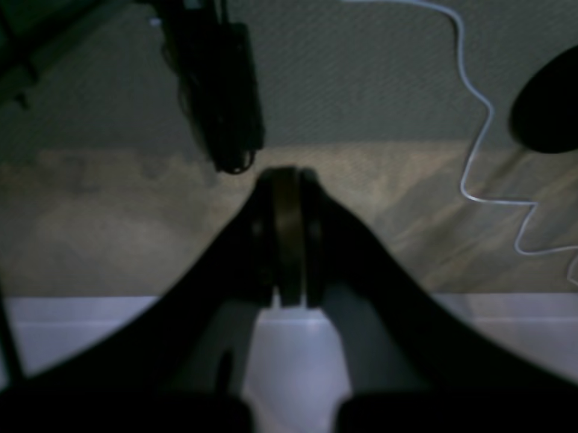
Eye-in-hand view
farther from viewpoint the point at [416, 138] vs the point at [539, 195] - The point at [539, 195]
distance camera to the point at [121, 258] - 97.3 cm
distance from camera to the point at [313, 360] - 98.4 cm
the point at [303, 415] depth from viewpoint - 91.9 cm
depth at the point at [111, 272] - 101.8 cm
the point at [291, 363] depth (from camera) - 97.9 cm
